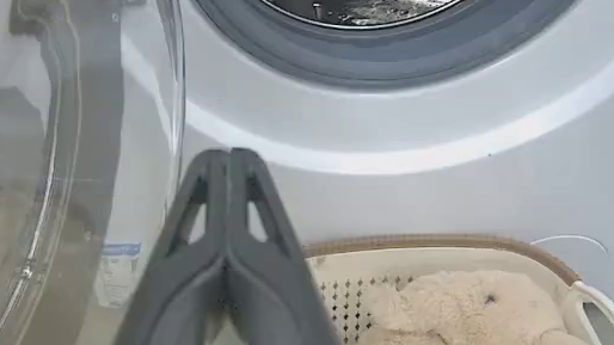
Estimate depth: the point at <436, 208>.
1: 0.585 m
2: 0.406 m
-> 1
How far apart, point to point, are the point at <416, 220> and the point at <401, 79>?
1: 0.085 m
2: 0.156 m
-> 2
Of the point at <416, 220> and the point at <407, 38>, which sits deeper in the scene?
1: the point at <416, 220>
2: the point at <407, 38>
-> 1
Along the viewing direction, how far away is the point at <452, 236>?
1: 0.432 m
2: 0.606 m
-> 2
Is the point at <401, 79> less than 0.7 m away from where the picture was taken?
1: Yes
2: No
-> 1
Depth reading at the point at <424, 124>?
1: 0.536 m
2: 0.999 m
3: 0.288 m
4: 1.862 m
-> 1
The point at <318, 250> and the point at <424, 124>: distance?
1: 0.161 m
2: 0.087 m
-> 1
